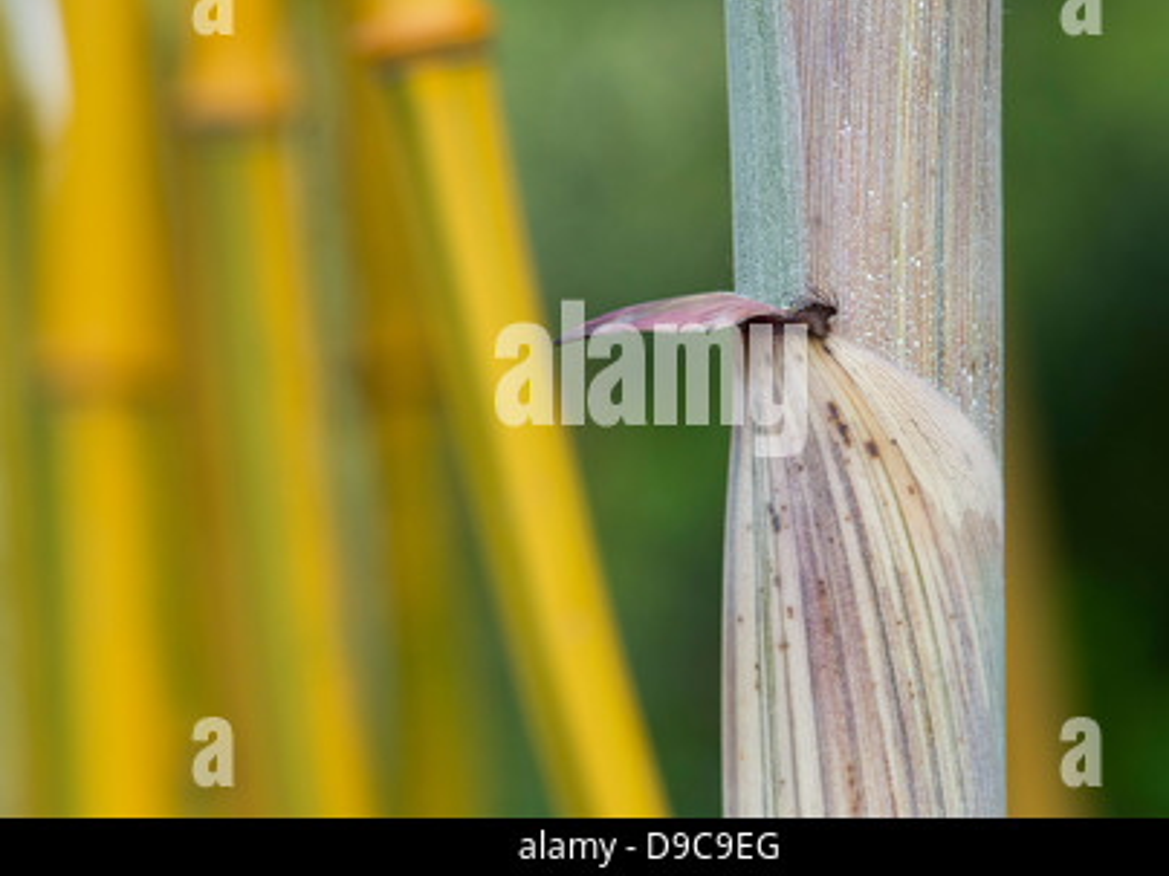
Does the spot at pixel (776, 556) appear closer to the camera than the spot at pixel (253, 62) in this picture? Answer: Yes.
the depth at the dried leaf sheath? Answer: 291 millimetres.
From the camera, how far is the spot at pixel (831, 677)? Answer: 291 millimetres.
how about the spot at pixel (944, 643), is it farther than 600 millimetres from the camera Answer: No.
